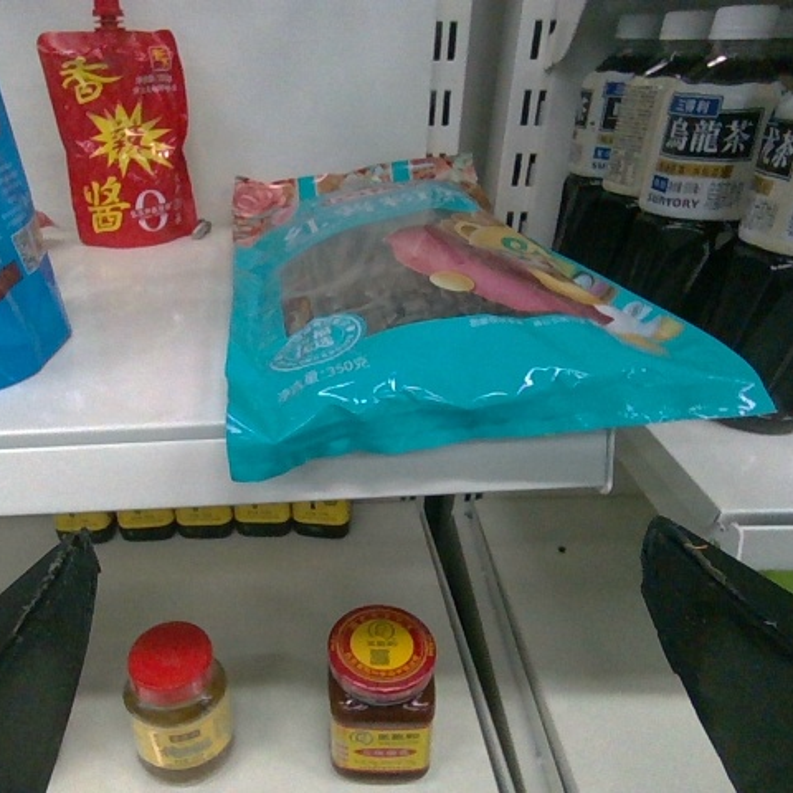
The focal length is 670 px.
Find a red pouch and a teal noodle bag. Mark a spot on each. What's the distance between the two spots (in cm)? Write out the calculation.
Red pouch: pixel (116, 78), depth ≈ 47.6 cm
Teal noodle bag: pixel (402, 322), depth ≈ 28.0 cm
Gap across the image ≈ 27.0 cm
Depth gap = 47.6 − 28.0 = 19.6 cm
Distance = √(gap across the image² + depth gap²) = √(27.0² + 19.6²) = 33.4 cm
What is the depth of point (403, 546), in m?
0.685
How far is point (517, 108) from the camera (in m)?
0.547
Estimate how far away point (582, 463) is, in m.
0.275
